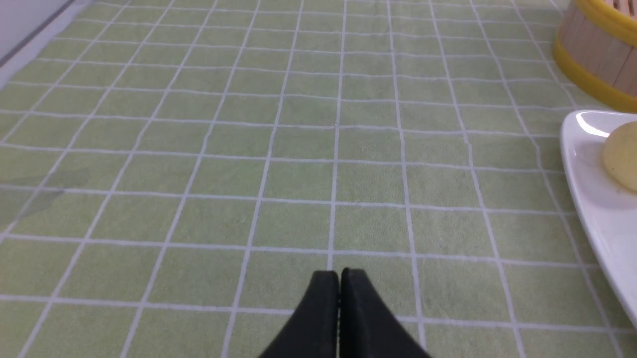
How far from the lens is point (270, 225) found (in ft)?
0.886

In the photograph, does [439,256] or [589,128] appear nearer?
[439,256]

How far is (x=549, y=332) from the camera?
0.222 m

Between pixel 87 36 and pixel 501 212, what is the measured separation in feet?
1.334

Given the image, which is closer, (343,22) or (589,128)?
(589,128)

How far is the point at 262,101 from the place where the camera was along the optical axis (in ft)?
1.195

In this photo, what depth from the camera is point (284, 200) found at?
28.4 centimetres

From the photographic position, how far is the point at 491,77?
1.289ft

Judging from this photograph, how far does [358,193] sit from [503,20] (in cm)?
30.8

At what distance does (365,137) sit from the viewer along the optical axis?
332 millimetres

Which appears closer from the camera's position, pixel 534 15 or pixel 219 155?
pixel 219 155

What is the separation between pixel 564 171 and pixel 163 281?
0.265 meters

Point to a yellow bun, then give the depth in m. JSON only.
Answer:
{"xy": [622, 156], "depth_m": 0.276}

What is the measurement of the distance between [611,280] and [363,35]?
1.038 feet

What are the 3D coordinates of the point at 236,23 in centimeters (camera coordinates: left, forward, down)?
(8.7, 46.2, -16.5)

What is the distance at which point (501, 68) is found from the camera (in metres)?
0.404

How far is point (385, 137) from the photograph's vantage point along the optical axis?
33.2 centimetres

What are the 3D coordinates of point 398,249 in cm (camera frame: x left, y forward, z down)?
(-4.4, 25.7, 3.7)
